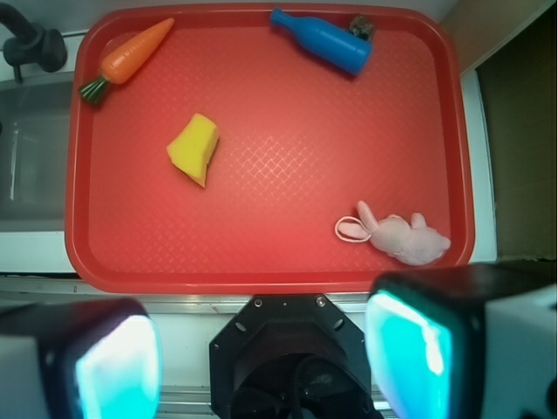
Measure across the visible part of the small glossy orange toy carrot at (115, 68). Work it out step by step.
Actual span ≈ 12.7 cm
Edge pixels: (81, 96), (174, 22)
Span in the image = √((174 − 81)² + (96 − 22)²) = 119 px
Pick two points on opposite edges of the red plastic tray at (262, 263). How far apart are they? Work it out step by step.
Actual span ≈ 41.4 cm
Edge pixels: (69, 148), (466, 148)
Span in the image = 466 − 69 = 397 px
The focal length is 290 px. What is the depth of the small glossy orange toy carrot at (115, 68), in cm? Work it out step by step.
Distance = focal length × actual span / span in the image = 290 × 12.7 / 119 = 30.9 cm
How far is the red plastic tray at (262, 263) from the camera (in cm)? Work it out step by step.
Distance = focal length × actual span / span in the image = 290 × 41.4 / 397 = 30.2 cm
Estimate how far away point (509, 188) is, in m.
0.285
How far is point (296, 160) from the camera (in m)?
0.300
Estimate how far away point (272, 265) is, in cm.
29.1
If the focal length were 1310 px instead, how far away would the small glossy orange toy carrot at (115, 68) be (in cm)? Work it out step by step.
Distance = focal length × actual span / span in the image = 1310 × 12.7 / 119 = 139.8 cm
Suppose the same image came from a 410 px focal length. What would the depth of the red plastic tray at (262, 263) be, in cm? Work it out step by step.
Distance = focal length × actual span / span in the image = 410 × 41.4 / 397 = 42.8 cm
